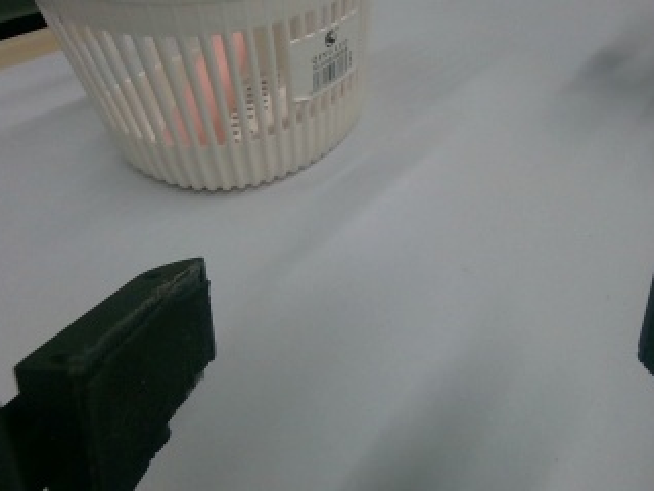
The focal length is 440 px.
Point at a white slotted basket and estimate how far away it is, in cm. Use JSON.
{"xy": [225, 107], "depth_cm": 19.2}
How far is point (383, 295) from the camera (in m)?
0.196
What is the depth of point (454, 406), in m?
0.164
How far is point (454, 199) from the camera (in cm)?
24.2
